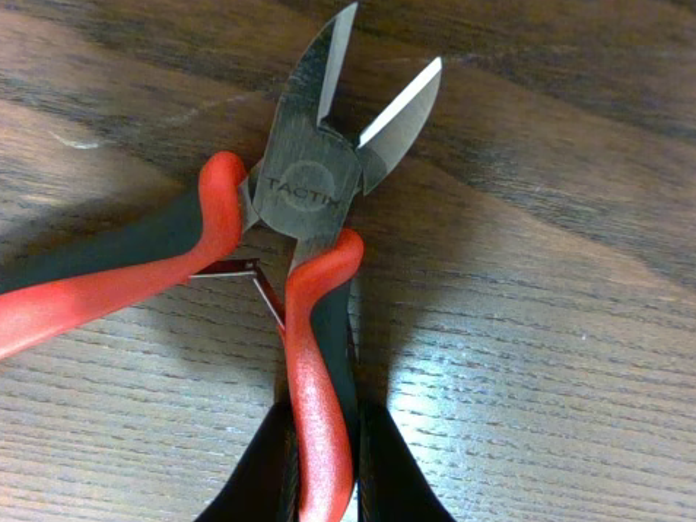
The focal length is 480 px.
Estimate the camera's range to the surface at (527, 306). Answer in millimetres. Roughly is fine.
87mm.

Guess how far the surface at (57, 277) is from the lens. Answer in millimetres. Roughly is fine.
76mm.

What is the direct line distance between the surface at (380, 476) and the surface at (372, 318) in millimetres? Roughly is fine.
30mm.

